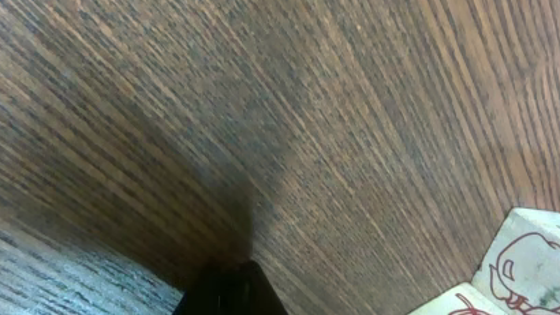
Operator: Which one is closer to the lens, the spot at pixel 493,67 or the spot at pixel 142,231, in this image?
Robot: In the comparison between the spot at pixel 493,67 and the spot at pixel 142,231, the closer to the camera is the spot at pixel 142,231.
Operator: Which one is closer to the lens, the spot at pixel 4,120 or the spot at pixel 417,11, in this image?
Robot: In the comparison between the spot at pixel 4,120 and the spot at pixel 417,11, the closer to the camera is the spot at pixel 4,120.
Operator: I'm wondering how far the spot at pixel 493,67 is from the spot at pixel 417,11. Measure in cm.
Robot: The spot at pixel 417,11 and the spot at pixel 493,67 are 3.1cm apart.
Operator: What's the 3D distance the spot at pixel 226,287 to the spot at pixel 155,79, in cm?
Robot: The spot at pixel 226,287 and the spot at pixel 155,79 sit about 3.9cm from each other.
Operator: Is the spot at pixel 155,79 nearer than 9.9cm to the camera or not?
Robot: Yes.
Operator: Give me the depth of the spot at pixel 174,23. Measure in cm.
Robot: Seen from the camera, the spot at pixel 174,23 lies at a depth of 6.9cm.
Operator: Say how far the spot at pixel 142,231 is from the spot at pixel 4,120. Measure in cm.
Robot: The estimated distance from the spot at pixel 4,120 to the spot at pixel 142,231 is 3.2cm.
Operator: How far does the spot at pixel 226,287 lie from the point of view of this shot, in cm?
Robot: From the viewpoint of this photo, the spot at pixel 226,287 is 8.1cm away.
